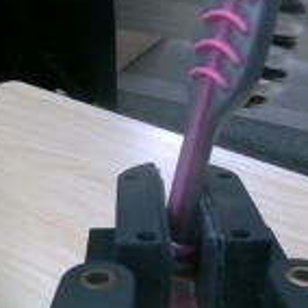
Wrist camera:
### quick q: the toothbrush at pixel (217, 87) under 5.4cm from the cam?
Nope.

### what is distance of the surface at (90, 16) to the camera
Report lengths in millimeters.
It's about 1371mm away.

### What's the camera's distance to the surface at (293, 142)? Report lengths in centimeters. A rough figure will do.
164cm or so.

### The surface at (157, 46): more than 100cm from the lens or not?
Yep.

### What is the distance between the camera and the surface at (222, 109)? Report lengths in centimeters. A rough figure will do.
It's about 9cm away.

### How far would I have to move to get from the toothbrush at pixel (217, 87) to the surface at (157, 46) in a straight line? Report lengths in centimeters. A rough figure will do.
I'd say 219cm.

